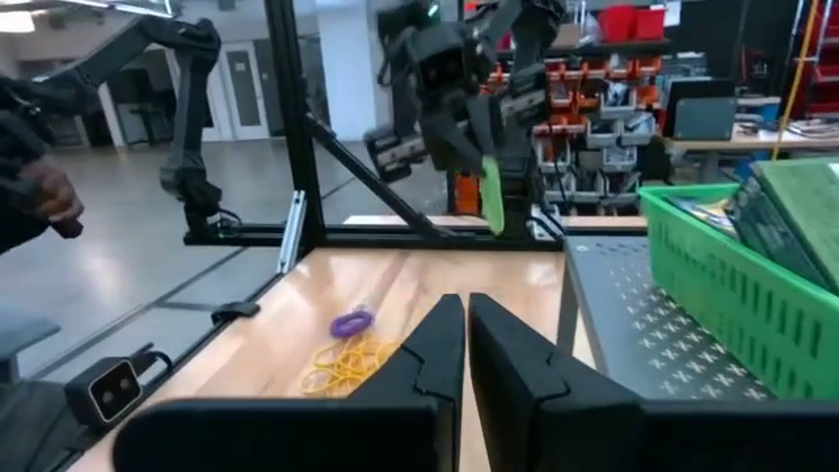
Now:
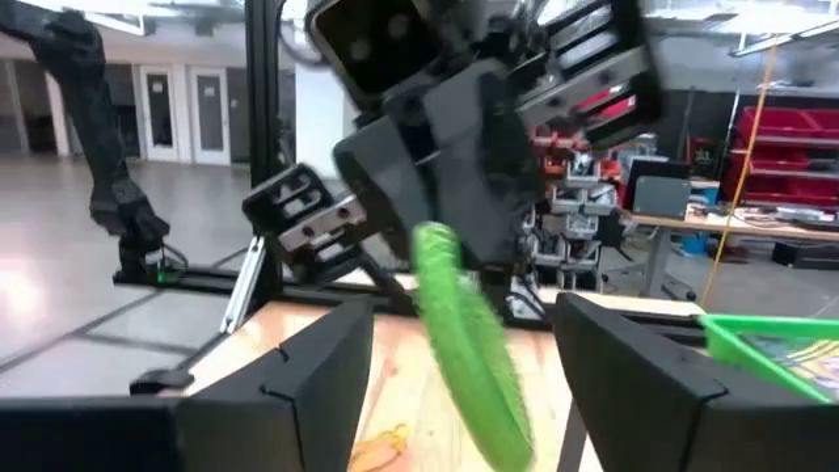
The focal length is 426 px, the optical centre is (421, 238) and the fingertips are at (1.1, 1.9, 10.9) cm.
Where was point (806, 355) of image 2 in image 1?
[713, 205]
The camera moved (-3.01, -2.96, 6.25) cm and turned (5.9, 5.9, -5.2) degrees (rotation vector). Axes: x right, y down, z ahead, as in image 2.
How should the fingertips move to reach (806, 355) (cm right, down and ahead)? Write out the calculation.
In image 1: (713, 205)
Lens distortion: small
Without the rotation = (713, 205) rotated by (-5.9, -5.9, 5.2) degrees = (652, 273)
Parallax in x = 652 − 806 = -154 px
Pixels from centre = 652 − 421 = 231 px
Depth = (focal length × move right − pixels from centre × move ahead) ÷ parallax = (426 × (-3.01) − 231 × 6.25) ÷ (-154) = (-1282.26 − 1443.75) ÷ (-154) = -2726.01 ÷ (-154) = 17.7 cm
Right of the camera ≈ 16.2 cm
Down from the camera ≈ 4.9 cm
Offset = (right, down, depth) − fingertips = (16.2, 4.9, 17.7) − (1.1, 1.9, 10.9) = (15.1, 3.0, 6.8) cm
If I closed now, would that point be between the fingertips? no
